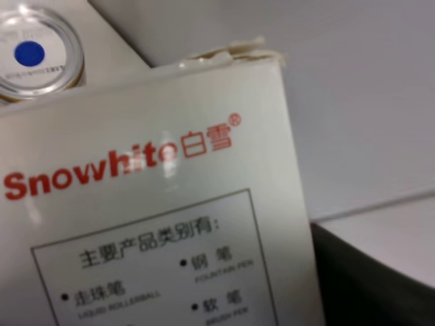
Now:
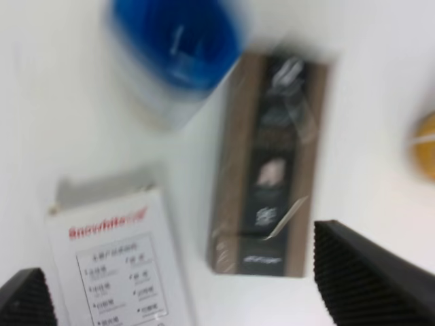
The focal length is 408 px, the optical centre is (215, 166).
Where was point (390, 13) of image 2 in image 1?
out of view
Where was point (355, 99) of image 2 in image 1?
out of view
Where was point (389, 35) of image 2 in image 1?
out of view
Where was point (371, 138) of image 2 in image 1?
out of view
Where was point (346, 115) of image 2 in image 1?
out of view
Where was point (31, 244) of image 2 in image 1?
out of view
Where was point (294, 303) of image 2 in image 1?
out of view
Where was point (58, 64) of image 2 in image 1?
out of view
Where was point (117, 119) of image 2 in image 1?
out of view
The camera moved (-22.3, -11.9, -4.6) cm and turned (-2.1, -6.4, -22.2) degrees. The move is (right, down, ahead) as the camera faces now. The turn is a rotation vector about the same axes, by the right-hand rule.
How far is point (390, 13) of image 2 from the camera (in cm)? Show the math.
Match in image 1: out of view, so can't triangulate
Depth by eye: about 38.2 cm
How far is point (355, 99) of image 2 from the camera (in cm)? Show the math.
Match in image 1: out of view, so can't triangulate
Depth by eye: about 36.2 cm
